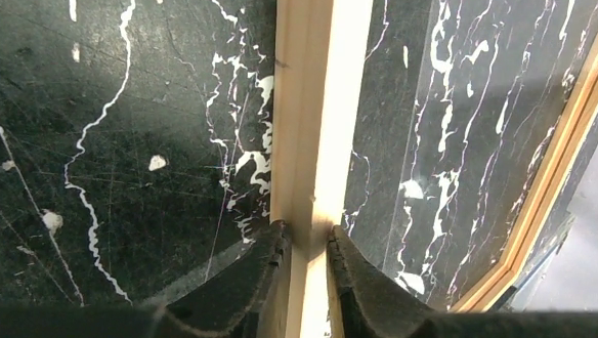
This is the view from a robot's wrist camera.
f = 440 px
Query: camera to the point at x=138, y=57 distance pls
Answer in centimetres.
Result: 9.7 centimetres.
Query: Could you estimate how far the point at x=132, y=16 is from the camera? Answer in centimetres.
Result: 9.2 centimetres.
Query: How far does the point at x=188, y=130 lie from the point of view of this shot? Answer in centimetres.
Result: 11.5 centimetres.
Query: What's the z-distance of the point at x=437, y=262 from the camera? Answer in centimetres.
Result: 31.2 centimetres.
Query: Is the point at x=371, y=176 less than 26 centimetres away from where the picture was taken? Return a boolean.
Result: True
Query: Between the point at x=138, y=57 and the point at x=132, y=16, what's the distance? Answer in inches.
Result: 0.3 inches.
